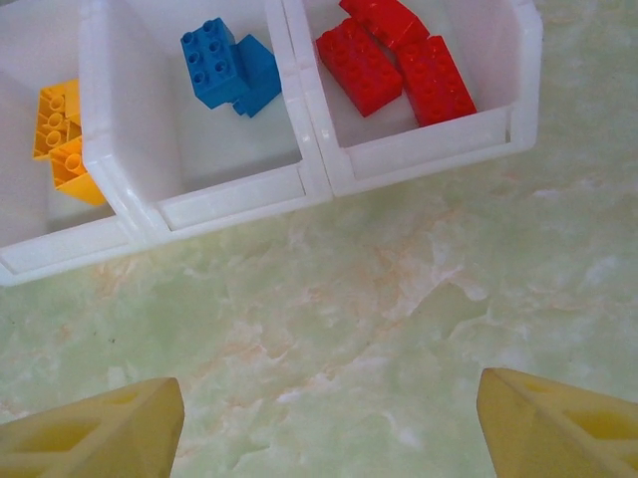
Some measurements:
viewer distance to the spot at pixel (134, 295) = 11.1 inches
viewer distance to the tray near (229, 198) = 9.3 inches
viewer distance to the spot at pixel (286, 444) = 9.3 inches
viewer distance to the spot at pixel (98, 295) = 11.3 inches
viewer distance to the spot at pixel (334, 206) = 10.5 inches
